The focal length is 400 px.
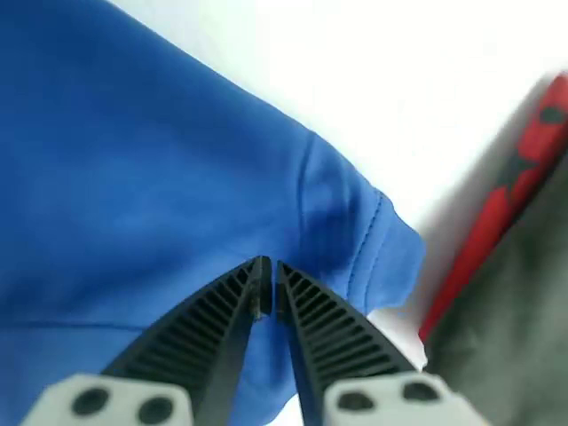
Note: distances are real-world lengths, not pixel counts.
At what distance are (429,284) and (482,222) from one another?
0.129 feet

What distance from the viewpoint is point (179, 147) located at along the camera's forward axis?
15.8 cm

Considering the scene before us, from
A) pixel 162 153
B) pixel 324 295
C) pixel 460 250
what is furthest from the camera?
pixel 460 250

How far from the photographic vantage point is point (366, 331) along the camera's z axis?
9.6 cm

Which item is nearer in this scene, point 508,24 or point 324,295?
point 324,295

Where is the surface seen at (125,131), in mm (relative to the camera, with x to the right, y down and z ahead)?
(-65, -32, 156)

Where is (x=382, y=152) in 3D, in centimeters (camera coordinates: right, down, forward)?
(3.9, -2.7, 17.6)

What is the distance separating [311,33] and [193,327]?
0.125 meters

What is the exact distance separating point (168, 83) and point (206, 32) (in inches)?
1.07

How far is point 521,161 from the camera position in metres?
0.170

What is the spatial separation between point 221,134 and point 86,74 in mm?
53

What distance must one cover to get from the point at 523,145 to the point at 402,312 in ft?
0.303

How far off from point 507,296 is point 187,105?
0.143m

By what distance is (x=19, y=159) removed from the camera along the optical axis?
15.1 centimetres

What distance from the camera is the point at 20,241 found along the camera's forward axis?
15.6 centimetres

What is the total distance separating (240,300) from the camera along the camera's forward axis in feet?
0.361

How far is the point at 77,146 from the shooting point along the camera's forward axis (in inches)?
6.07

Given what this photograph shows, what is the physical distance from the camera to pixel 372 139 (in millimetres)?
175

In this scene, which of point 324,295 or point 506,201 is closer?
point 324,295

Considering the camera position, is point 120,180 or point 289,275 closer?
point 289,275

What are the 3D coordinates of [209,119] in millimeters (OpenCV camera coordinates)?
(-33, -37, 157)

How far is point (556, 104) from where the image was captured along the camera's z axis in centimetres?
16.8

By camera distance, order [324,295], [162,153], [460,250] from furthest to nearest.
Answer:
[460,250] > [162,153] > [324,295]
